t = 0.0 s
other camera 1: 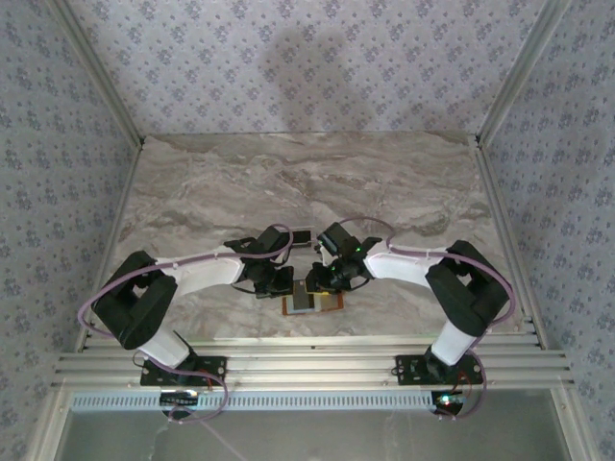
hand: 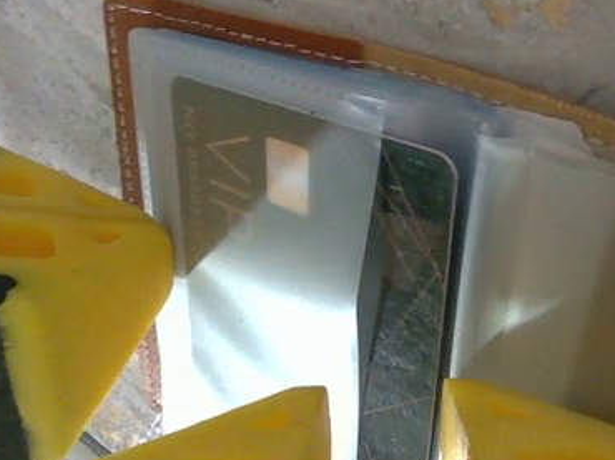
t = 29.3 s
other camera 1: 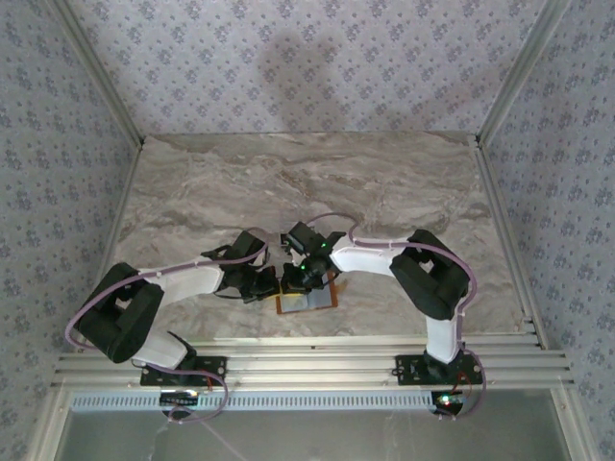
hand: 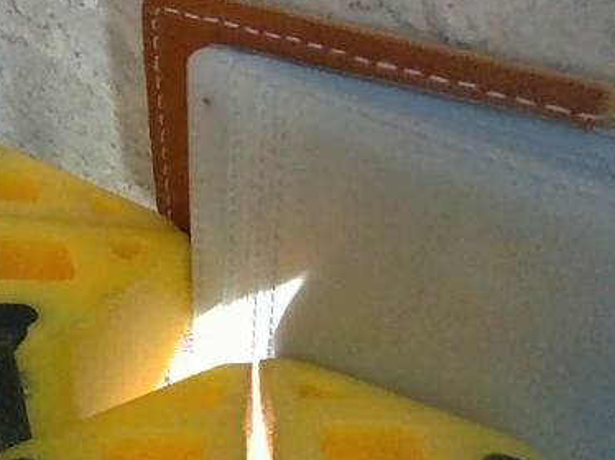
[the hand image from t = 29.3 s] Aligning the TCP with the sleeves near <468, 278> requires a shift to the right.
